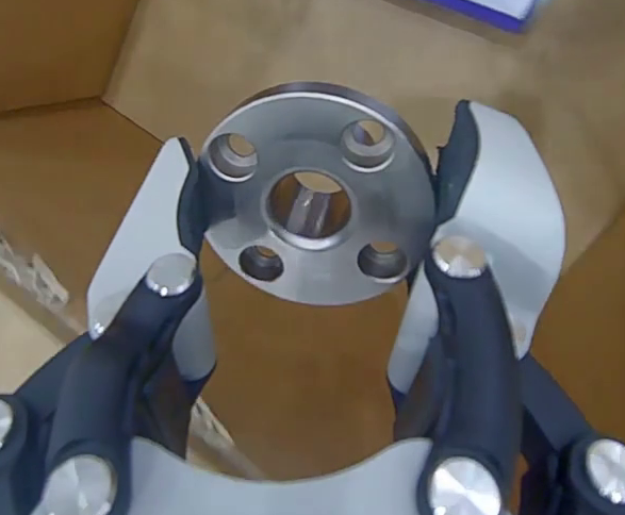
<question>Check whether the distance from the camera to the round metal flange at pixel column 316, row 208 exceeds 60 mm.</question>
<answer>Yes</answer>
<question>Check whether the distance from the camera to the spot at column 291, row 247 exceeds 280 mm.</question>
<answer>No</answer>
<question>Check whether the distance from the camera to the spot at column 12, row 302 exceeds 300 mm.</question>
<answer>No</answer>
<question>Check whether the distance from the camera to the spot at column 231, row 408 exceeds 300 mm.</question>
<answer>No</answer>
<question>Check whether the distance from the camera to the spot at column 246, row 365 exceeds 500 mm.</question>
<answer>No</answer>
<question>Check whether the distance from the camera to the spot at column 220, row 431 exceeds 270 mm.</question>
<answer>No</answer>
